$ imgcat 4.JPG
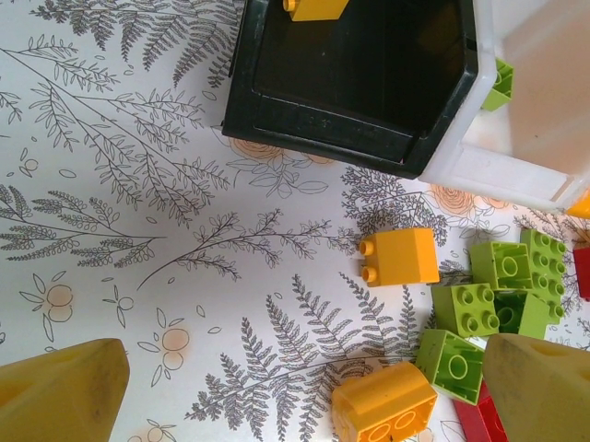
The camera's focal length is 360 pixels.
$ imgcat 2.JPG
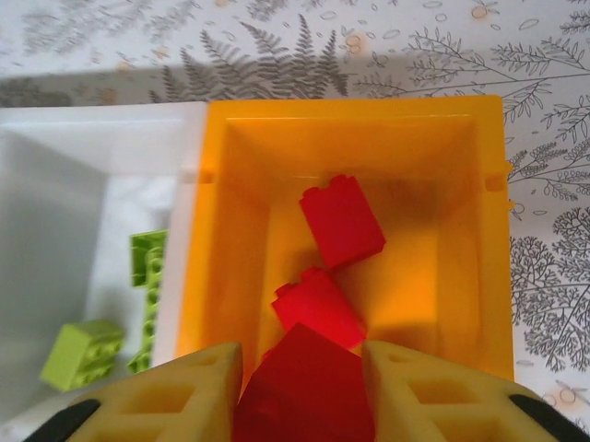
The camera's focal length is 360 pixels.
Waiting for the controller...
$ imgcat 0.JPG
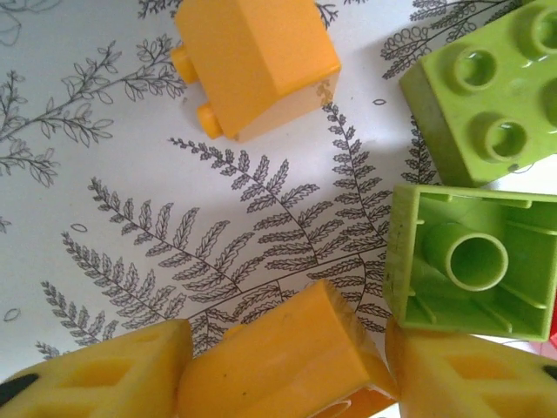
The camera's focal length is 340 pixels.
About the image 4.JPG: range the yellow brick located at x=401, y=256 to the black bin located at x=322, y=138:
8.0 cm
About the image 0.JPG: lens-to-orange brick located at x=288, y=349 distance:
7.2 cm
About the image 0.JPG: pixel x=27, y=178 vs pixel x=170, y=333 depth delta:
2.5 cm
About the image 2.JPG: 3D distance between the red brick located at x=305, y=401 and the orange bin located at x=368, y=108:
10.9 cm
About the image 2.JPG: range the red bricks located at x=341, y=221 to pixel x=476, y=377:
11.7 cm
